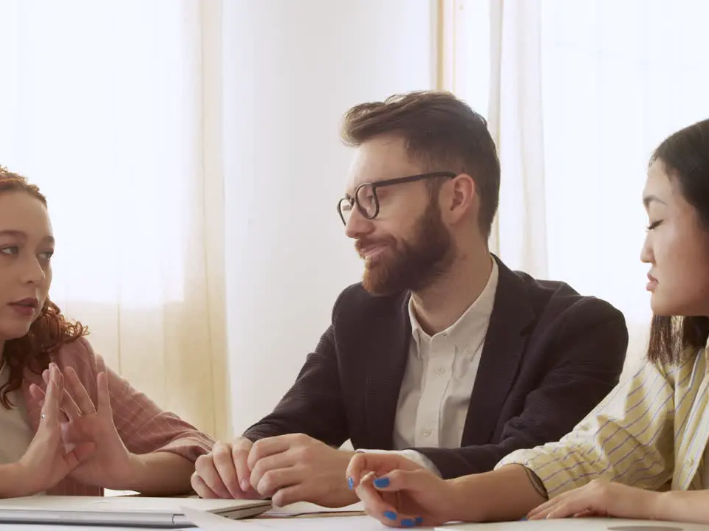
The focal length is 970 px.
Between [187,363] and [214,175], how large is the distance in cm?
62

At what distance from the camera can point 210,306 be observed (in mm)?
3185

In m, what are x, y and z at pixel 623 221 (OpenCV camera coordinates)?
(0.88, -0.14, 3.16)

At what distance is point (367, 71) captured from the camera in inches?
138

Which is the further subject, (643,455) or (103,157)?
(103,157)

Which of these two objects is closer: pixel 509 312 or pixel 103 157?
pixel 509 312

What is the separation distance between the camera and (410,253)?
1.88 m

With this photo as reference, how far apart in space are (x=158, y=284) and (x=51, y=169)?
19.1 inches

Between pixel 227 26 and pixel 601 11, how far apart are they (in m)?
1.28

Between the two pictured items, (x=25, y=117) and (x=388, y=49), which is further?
(x=388, y=49)

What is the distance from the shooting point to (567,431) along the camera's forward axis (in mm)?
1573

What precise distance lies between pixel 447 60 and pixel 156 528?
2697 mm

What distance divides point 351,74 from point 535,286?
182 cm

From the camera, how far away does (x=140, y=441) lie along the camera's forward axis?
69.8 inches

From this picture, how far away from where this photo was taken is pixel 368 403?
5.91ft

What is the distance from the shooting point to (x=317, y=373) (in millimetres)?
1922

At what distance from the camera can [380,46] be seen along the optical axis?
139 inches

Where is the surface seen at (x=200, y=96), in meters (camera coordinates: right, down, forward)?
(-0.50, -0.55, 3.18)

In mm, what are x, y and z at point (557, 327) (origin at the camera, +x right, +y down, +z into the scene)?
(353, 108, 1682)

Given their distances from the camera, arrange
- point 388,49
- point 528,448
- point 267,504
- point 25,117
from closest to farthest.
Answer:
point 267,504
point 528,448
point 25,117
point 388,49

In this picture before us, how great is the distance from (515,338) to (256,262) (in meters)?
1.83

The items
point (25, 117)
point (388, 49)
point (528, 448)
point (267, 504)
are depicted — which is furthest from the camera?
point (388, 49)

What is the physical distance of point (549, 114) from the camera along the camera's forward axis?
10.7 ft
